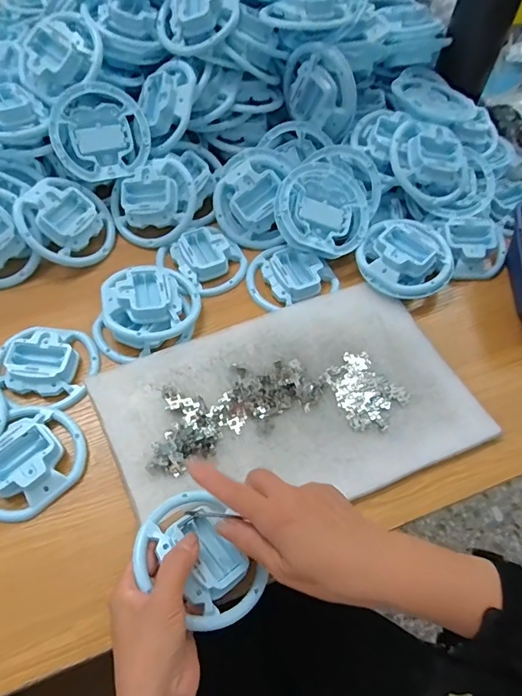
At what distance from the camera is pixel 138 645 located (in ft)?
0.888

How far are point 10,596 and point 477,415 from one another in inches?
17.08

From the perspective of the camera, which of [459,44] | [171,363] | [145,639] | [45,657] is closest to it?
[145,639]

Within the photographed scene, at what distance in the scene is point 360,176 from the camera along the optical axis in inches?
22.47

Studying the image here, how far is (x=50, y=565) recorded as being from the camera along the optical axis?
35.0 centimetres

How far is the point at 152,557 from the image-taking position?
1.079 feet

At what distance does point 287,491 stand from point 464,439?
0.662 feet

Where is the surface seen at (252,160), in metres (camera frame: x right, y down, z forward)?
(-0.010, -0.216, 0.567)

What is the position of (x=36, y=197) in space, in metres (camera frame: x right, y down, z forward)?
(-0.239, -0.157, 0.511)

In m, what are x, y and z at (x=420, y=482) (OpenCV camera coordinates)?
(0.144, 0.123, 0.404)

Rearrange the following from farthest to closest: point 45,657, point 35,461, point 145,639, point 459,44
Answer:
point 459,44, point 35,461, point 45,657, point 145,639

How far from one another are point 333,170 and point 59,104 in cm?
30.8

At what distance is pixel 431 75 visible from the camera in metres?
0.637

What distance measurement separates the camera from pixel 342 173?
0.553m

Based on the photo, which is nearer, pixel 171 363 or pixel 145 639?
pixel 145 639

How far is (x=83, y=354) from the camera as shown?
0.469 meters

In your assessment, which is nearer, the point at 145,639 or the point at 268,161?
the point at 145,639

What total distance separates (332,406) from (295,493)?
138mm

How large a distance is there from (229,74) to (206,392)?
1.258ft

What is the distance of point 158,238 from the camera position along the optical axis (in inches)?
21.55

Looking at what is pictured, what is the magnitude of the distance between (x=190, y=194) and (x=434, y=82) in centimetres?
34.9

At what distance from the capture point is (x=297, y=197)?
528 millimetres

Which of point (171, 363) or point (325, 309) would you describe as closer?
point (171, 363)
